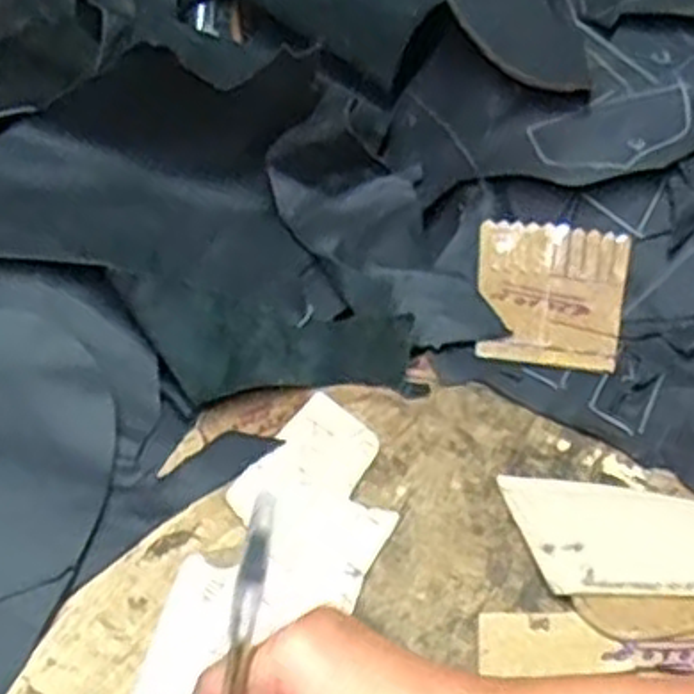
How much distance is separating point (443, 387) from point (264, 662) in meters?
0.24

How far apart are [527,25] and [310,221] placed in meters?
0.18

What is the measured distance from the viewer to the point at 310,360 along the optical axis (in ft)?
1.78

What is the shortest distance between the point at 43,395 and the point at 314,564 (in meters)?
0.16

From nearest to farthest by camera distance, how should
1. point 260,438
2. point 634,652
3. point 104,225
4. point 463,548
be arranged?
point 634,652 → point 463,548 → point 260,438 → point 104,225

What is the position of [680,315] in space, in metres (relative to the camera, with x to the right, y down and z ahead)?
(0.191, -0.018, 0.567)

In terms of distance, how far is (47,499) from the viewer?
46.7cm

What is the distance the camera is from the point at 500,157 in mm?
602

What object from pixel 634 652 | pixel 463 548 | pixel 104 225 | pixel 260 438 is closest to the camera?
pixel 634 652

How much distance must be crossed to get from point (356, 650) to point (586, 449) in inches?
8.95

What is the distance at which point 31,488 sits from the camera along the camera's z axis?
46.8 cm

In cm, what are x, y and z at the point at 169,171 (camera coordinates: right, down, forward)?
(-10.7, -10.6, 62.3)

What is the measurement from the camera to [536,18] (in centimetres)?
61.8

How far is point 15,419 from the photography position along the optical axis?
48.6 cm

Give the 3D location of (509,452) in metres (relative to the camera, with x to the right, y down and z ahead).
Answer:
(0.084, 0.055, 0.515)

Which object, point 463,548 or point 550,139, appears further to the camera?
point 550,139

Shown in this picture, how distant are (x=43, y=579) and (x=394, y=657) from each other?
0.18m

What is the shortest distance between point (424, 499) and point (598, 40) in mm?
305

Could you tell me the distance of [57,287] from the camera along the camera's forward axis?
53.3cm

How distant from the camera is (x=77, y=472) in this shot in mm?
483

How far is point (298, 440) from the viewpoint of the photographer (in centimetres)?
51.6

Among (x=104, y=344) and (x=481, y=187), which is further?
(x=481, y=187)

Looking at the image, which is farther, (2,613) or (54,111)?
(54,111)
